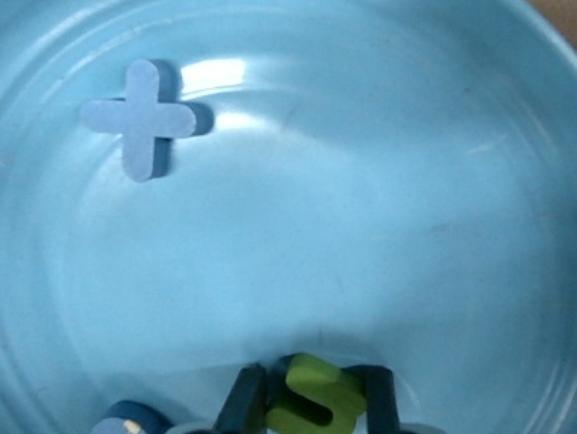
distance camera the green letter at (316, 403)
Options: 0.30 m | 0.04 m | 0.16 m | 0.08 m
0.16 m
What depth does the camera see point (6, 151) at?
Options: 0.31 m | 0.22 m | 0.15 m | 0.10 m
0.15 m
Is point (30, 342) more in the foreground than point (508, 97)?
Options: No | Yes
No
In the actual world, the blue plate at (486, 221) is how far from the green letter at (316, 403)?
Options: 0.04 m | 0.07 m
0.07 m
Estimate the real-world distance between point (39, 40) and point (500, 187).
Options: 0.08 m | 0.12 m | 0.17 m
0.12 m
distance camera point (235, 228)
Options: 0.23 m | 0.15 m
0.15 m
